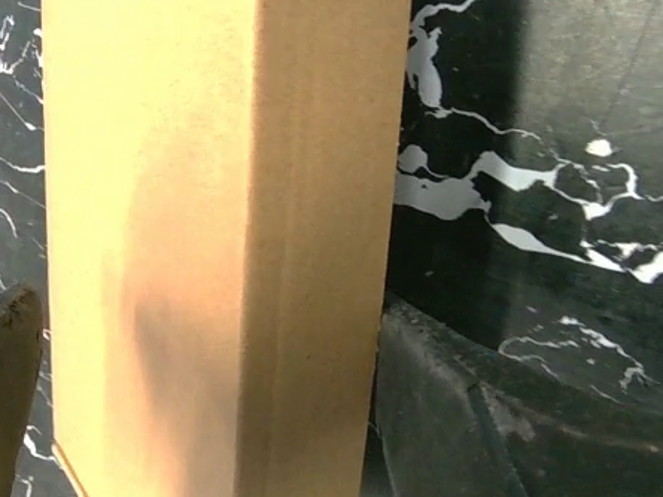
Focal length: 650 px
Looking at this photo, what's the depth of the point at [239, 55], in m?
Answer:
0.107 m
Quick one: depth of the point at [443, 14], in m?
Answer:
0.163 m
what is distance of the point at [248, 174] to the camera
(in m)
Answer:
0.110 m
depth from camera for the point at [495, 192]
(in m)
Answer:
0.166 m
